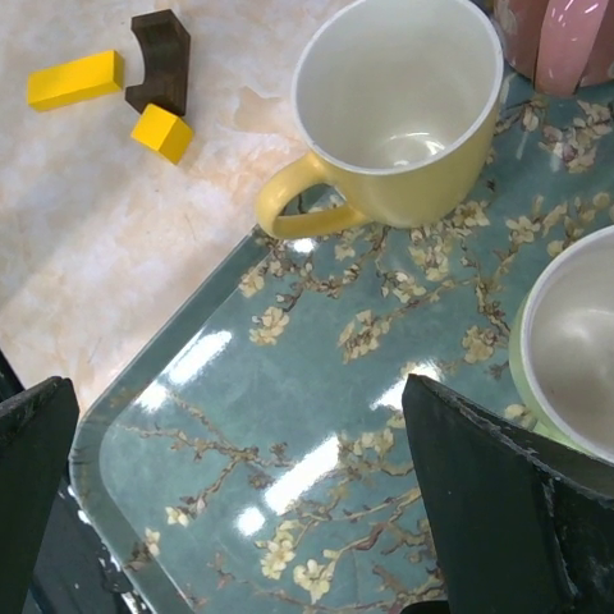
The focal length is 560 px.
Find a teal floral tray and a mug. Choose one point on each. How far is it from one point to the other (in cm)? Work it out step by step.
Teal floral tray: pixel (247, 489), depth ≈ 31.4 cm
Mug: pixel (398, 76), depth ≈ 25.7 cm
Gap in the image plane ≈ 22.3 cm
Depth gap = 31.4 − 25.7 = 5.7 cm
Total distance = √(gap in the image plane² + depth gap²) = √(22.3² + 5.7²) = 23.0 cm
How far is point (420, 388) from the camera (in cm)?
13.7
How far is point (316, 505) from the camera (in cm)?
30.0
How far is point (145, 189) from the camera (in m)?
0.373
